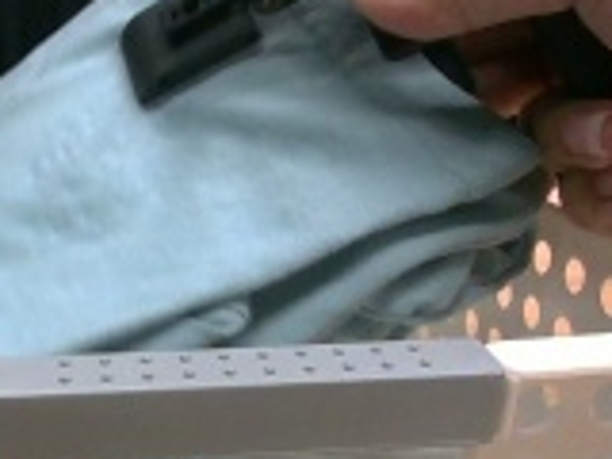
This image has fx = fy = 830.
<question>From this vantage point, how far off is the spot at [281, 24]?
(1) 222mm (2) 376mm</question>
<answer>1</answer>
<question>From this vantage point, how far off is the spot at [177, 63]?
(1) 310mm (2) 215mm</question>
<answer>2</answer>
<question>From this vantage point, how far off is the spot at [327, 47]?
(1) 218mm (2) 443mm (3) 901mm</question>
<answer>1</answer>
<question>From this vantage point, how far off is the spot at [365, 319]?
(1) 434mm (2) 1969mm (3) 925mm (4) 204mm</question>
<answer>4</answer>
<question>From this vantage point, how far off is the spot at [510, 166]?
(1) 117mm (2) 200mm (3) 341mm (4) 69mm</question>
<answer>2</answer>
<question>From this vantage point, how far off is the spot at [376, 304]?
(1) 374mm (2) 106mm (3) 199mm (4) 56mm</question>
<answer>3</answer>
